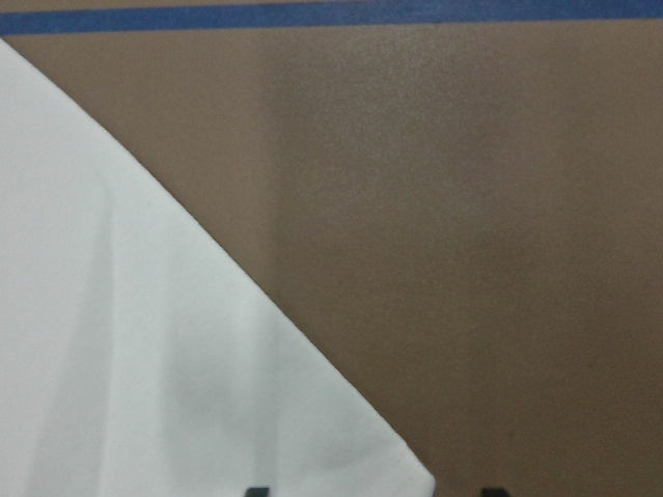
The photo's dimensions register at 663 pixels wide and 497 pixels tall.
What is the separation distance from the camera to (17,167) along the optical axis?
0.186m

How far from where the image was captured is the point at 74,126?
186mm

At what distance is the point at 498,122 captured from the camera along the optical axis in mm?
172

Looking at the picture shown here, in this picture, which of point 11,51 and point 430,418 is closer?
point 430,418

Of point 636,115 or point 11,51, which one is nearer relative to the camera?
point 636,115

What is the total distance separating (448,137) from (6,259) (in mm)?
171

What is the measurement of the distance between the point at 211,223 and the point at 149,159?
3.5cm

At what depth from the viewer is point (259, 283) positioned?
17.1 centimetres

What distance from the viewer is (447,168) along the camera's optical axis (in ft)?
0.561

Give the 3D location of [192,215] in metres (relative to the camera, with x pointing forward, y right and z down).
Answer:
(0.177, -0.051, -0.012)

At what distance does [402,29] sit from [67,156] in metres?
0.136

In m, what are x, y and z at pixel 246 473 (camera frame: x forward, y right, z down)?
(0.161, -0.029, 0.076)

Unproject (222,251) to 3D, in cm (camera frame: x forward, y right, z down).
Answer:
(17.3, -3.9, 0.1)

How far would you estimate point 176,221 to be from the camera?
17.6 centimetres

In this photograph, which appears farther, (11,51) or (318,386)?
(11,51)

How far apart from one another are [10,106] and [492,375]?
0.208 meters

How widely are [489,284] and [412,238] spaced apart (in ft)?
0.100

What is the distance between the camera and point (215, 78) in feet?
0.604

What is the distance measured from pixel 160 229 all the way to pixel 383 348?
91mm

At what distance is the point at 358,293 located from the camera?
0.168m

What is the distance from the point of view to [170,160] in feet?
0.595
